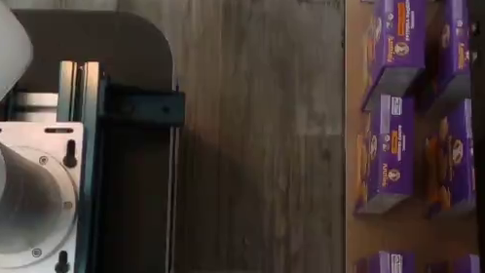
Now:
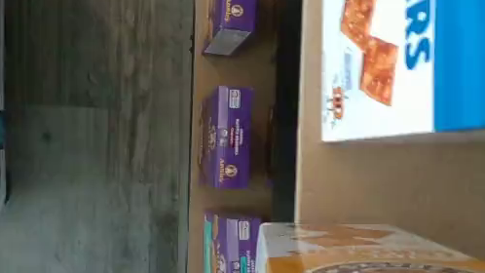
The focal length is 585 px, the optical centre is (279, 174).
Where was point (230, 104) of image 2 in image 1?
[392, 270]
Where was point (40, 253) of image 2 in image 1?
out of view
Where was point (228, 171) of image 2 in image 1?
out of view
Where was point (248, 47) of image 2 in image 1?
[403, 204]
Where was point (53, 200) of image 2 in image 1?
out of view
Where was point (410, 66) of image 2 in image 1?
out of view
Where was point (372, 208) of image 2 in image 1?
out of view
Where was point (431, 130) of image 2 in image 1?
out of view
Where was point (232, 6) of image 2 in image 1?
[389, 171]
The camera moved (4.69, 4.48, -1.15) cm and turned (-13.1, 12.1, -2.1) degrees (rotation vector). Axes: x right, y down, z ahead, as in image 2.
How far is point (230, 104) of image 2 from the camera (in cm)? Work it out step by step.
In image 1: (392, 270)
Lens distortion: small
With the camera's turn undone = (392, 270) rotated by (13.1, -12.1, 2.1) degrees = (265, 136)
Parallax in x = 265 − 230 = 35 px
Pixels from centre = 265 − 279 = -14 px
Depth = (focal length × move right − pixels from centre × move ahead) / parallax = (585 × 4.69 − (-14) × (-1.15)) / 35 = (2743.65 − 16.1) / 35 = 2727.55 / 35 = 77.9 cm
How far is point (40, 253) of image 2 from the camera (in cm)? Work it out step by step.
In image 1: out of view, so can't triangulate
Depth ≈ 99.1 cm
